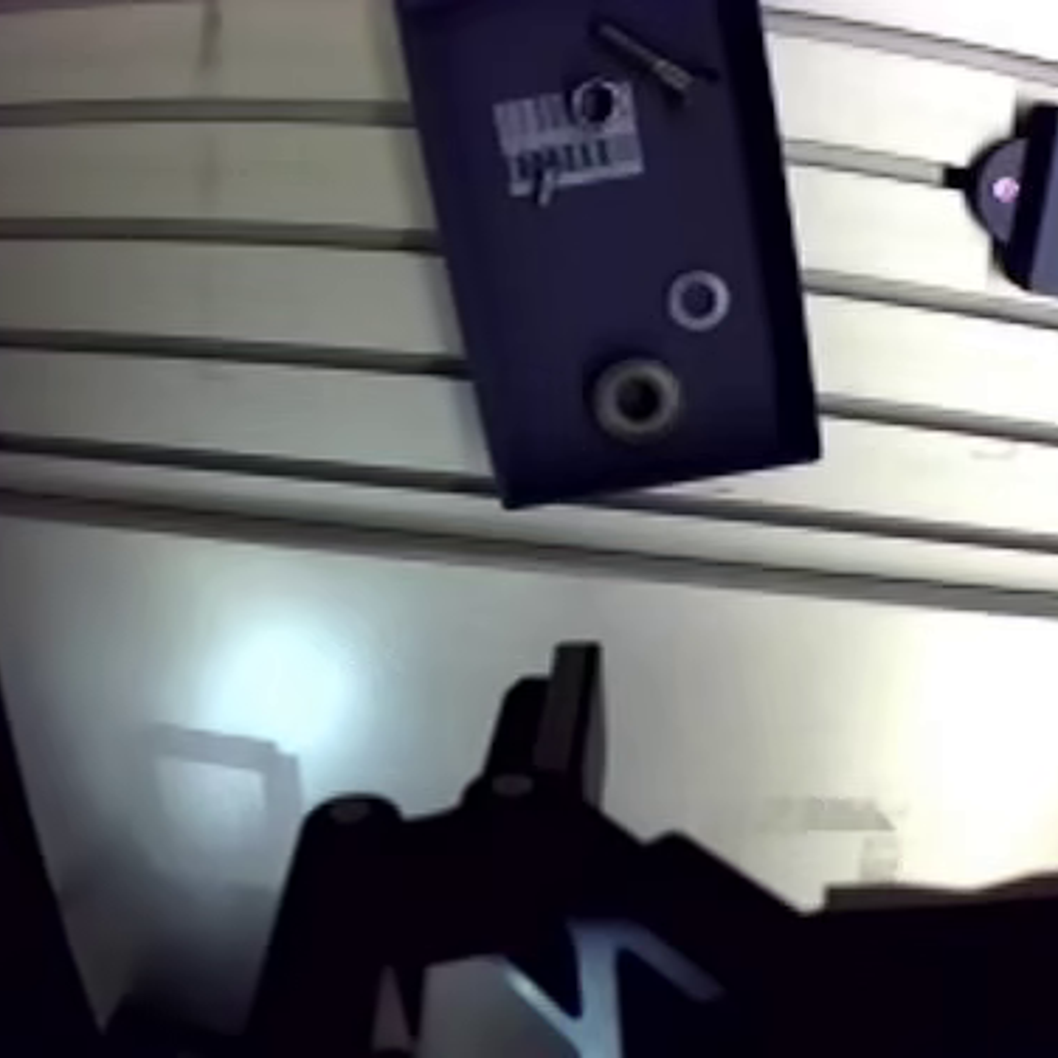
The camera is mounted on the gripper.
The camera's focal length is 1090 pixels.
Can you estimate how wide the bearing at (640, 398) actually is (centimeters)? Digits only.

3.6

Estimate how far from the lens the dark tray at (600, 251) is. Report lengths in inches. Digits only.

15.8

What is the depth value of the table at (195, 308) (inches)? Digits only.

16.0

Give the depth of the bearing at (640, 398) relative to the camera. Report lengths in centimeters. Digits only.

42.2

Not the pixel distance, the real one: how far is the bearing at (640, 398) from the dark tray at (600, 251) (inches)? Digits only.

2.4

